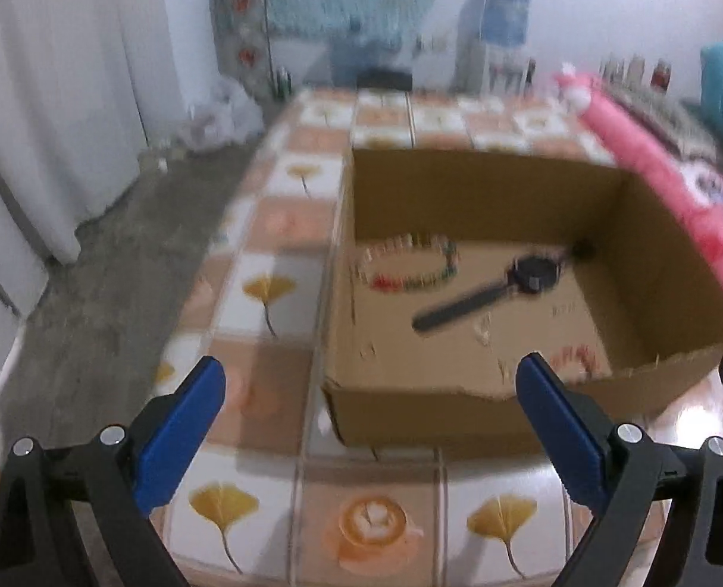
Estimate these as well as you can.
Q: From the camera, how far is the spot at [634, 339]?
(A) 0.29 m
(B) 0.91 m
(C) 0.42 m
(D) 0.62 m
A: A
Q: Which one is more distant from the lens: the spot at [532, 201] or the spot at [529, 79]?
(A) the spot at [532, 201]
(B) the spot at [529, 79]
A: B
Q: From the camera's point of view, is the spot at [526, 216] more than 0.16 m away?
(A) Yes
(B) No
A: A
Q: So which is further, the spot at [446, 89] or the spot at [210, 323]?
(A) the spot at [446, 89]
(B) the spot at [210, 323]
A: A
Q: What's the distance to the spot at [535, 551] from the camera position?
(A) 0.19 m
(B) 0.10 m
A: A
Q: Please give distance of the spot at [210, 323] from the spot at [535, 551].
(A) 0.23 m
(B) 0.67 m
(C) 0.33 m
(D) 0.47 m
A: C
